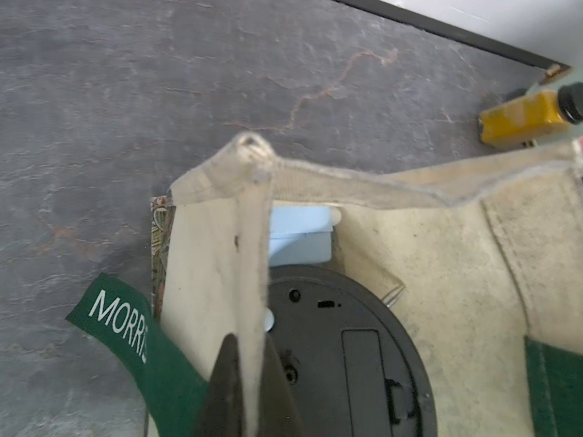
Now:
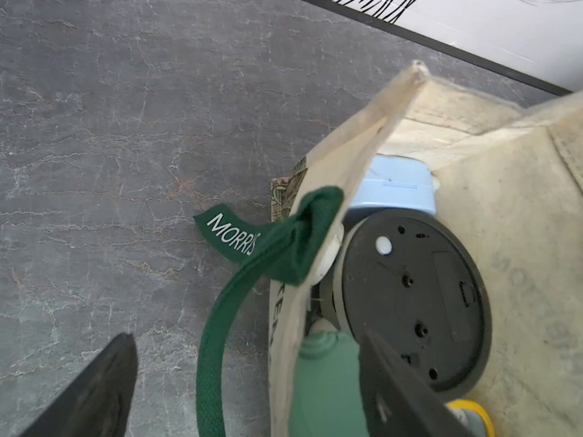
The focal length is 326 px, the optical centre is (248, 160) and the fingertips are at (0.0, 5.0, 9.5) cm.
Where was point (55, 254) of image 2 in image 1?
out of view
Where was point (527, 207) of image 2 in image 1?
[445, 275]
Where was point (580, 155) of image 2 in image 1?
[520, 240]
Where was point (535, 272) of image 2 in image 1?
[444, 353]
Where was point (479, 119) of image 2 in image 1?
[381, 198]
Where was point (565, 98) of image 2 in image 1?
[510, 160]
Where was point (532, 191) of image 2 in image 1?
[452, 261]
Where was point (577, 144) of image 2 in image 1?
[518, 225]
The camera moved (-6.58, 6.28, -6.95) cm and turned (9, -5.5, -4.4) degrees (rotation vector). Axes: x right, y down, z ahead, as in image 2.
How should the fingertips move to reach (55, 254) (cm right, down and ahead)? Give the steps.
In image 1: out of view, so can't triangulate
Depth by eye: about 29.2 cm
Right of the camera: about -17.4 cm
Down from the camera: about 7.9 cm
Offset = (right, down, depth) - fingertips = (-17.4, 7.9, 29.2) - (0.0, 5.0, 9.5) = (-17.4, 2.9, 19.7) cm
Between the fingers? no
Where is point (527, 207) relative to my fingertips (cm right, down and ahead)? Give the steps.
In image 1: (445, 275)
Lens distortion: small
Without the rotation = (445, 275) rotated by (-9, 5.5, 4.4) degrees = (496, 366)
Parallax in y = 366 - 207 = 159 px
Pixels from centre = 366 - 160 = 206 px
Depth = (focal length * move down - pixels from centre * move ahead) / parallax = (326 * 6.28 - 206 * (-6.95)) / 159 = (2047.28 - (-1431.7)) / 159 = 3478.98 / 159 = 21.9 cm
Right of the camera: about 18.8 cm
Down from the camera: about 3.0 cm
Offset = (right, down, depth) - fingertips = (18.8, 3.0, 21.9) - (0.0, 5.0, 9.5) = (18.8, -2.0, 12.4) cm
Between the fingers? no
